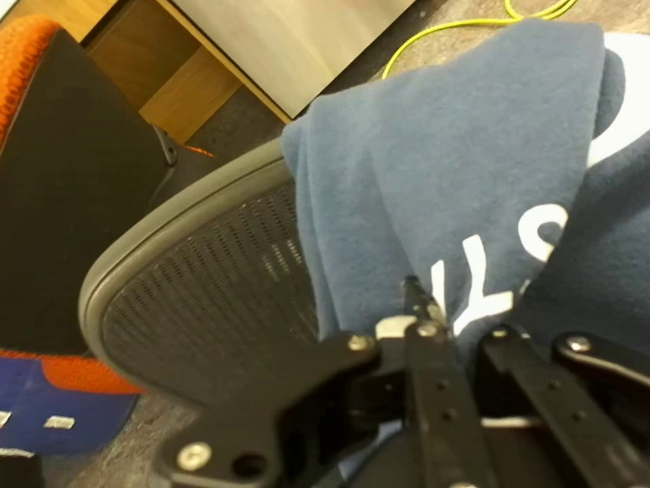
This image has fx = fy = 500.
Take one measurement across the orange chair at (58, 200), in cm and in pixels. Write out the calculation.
True size ≈ 43.9 cm
Opposite edges: (2, 355), (104, 74)
Size in pixels = √((104 − 2)² + (355 − 74)²) = 299 px
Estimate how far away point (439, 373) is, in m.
0.101
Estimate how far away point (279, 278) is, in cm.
30.2
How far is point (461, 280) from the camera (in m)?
0.138
